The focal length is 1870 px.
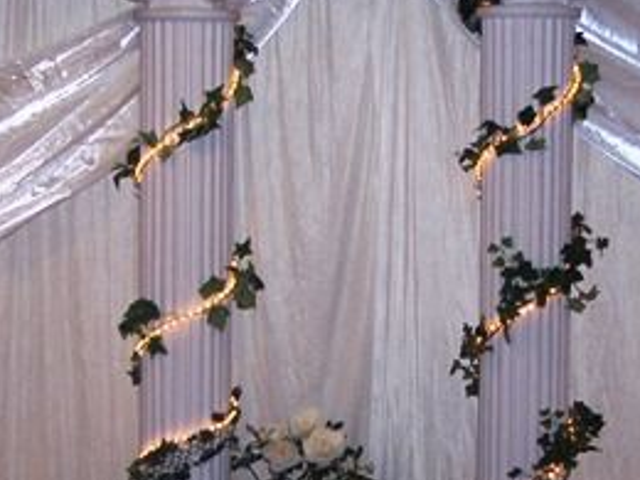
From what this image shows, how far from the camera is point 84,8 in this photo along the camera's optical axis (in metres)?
6.47

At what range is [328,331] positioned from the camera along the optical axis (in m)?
6.44

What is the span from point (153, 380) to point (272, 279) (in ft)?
2.40

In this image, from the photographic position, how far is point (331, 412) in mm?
6457

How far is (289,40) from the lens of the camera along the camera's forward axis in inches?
253

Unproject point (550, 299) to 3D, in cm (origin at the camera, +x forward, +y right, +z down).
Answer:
(579, 72, 18)

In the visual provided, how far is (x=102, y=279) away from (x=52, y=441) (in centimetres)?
59

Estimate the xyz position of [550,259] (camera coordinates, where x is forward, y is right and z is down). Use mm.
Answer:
(5818, 719, 62)

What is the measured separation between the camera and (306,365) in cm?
646

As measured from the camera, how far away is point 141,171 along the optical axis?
19.3ft

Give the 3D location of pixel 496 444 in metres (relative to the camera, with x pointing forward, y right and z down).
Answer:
(5.86, 0.55, 0.64)

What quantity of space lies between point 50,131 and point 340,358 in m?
1.26

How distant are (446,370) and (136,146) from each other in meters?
1.37

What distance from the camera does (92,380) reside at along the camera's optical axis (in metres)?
6.50

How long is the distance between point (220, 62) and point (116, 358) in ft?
4.01

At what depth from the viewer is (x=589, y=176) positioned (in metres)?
6.39

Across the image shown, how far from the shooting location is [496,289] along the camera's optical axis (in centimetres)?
584

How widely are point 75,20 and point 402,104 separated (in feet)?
3.84
